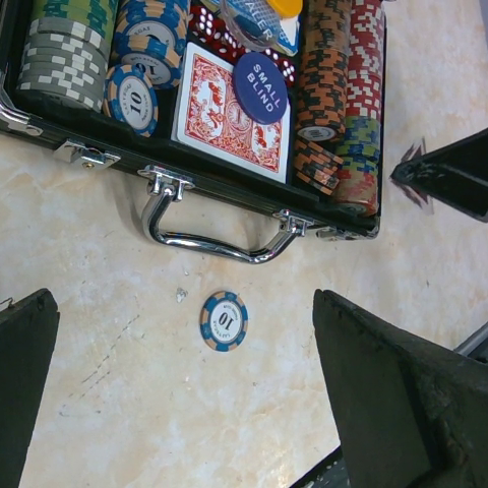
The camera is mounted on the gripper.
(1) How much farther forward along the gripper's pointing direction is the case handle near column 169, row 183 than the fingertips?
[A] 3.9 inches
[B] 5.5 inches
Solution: [A]
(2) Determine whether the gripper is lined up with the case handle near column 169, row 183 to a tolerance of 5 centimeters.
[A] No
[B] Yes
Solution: [B]
